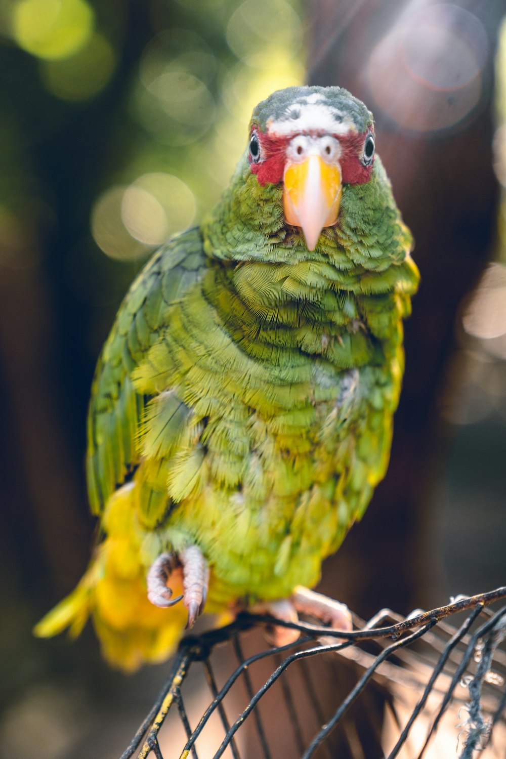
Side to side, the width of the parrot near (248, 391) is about 10.6 cm.
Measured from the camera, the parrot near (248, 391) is 25.7 cm away.
